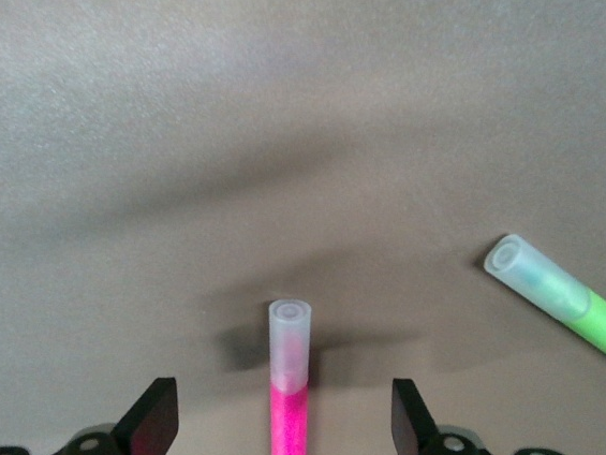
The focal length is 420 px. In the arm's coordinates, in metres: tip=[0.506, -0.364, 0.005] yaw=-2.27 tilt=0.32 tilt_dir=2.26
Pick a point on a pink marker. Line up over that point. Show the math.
Pink marker: pixel (290, 441)
Spot straight below the gripper: (284, 401)
Error right in the picture ≈ 0.001 m
Error up in the picture ≈ -0.024 m
Picture right, in the arm's axes = (cos(yaw), sin(yaw)) = (cos(-2.27), sin(-2.27)) = (-0.644, -0.765)
Picture up, in the arm's axes = (-sin(yaw), cos(yaw)) = (0.765, -0.644)
Move = error right · picture right + error up · picture up = 0.001 · (-0.644, -0.765) + (-0.024) · (0.765, -0.644) = (-0.019, 0.015) m
Goal = tip + move = (0.506, -0.364) + (-0.019, 0.015) = (0.487, -0.349) m
Length of the move = √((-0.019)² + 0.015²) = 0.024 m
Lined up before moving (within 0.02 m)? 0.024 ≥ 0.02, so no
